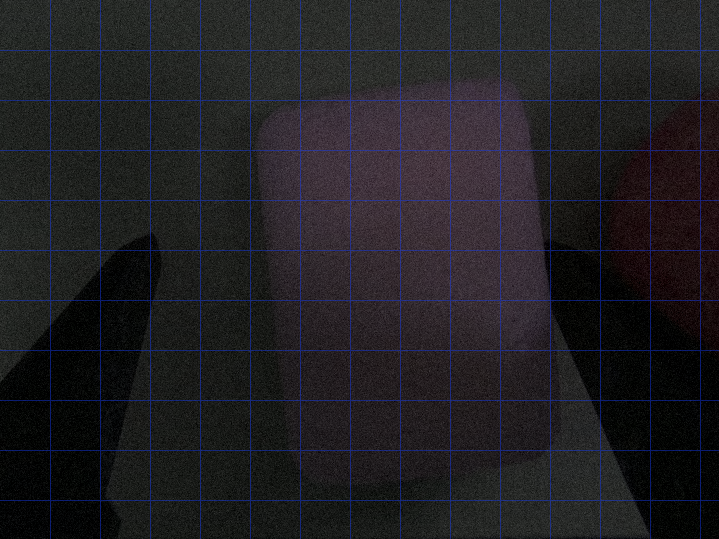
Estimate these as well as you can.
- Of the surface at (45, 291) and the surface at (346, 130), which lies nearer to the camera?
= surface at (346, 130)
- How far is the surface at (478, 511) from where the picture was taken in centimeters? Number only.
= 14
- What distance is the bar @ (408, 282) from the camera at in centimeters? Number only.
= 11
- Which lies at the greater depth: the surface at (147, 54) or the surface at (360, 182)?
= surface at (147, 54)
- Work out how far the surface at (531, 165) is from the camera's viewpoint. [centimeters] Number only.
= 11
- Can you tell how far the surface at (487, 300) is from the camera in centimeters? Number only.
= 11
